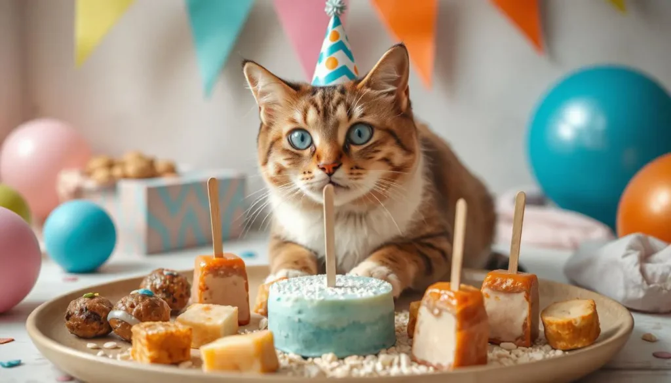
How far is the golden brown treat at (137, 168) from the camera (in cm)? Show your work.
Edge pixels: (123, 171), (154, 168)
Real size ≈ 3.6 cm
Apparent size = sqrt((154 - 123)^2 + (171 - 168)^2) = 31 px
Focal length ≈ 730 px
Distance from the camera = focal length * real size / apparent size = 730 * 3.6 / 31 = 84.8 cm
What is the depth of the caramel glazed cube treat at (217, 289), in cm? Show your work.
Edge pixels: (239, 256), (239, 325)
Real size ≈ 4.3 cm
Apparent size = 325 - 256 = 69 px
Distance from the camera = focal length * real size / apparent size = 730 * 4.3 / 69 = 45.5 cm
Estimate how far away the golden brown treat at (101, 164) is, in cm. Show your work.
Edge pixels: (85, 166), (114, 160)
Real size ≈ 3.6 cm
Apparent size = sqrt((114 - 85)^2 + (166 - 160)^2) = 30 px
Distance from the camera = focal length * real size / apparent size = 730 * 3.6 / 30 = 87.6 cm
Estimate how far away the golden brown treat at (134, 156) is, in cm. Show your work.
Edge pixels: (121, 157), (147, 156)
Real size ≈ 3.1 cm
Apparent size = sqrt((147 - 121)^2 + (157 - 156)^2) = 26 px
Distance from the camera = focal length * real size / apparent size = 730 * 3.1 / 26 = 87.0 cm
